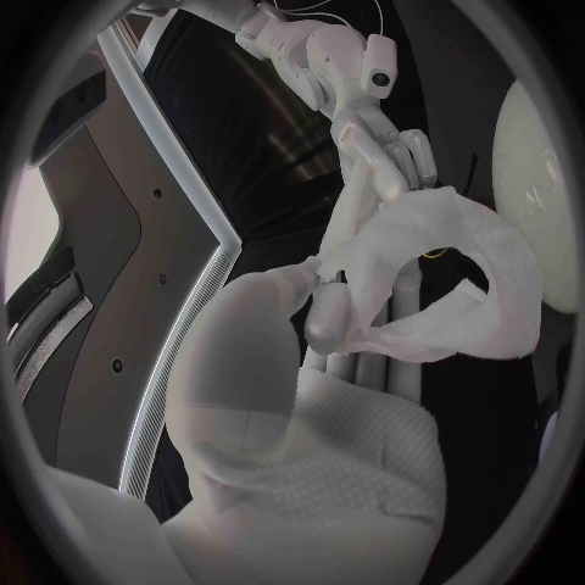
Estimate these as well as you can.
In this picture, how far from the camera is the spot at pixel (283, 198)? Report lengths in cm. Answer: 129.4 centimeters
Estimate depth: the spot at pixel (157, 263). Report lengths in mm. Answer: 921 millimeters
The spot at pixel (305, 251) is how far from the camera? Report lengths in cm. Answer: 110.5 centimeters
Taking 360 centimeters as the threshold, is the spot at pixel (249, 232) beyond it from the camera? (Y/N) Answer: N
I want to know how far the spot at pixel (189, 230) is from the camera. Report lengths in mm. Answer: 1149 millimeters
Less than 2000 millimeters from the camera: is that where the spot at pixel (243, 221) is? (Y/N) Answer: Y
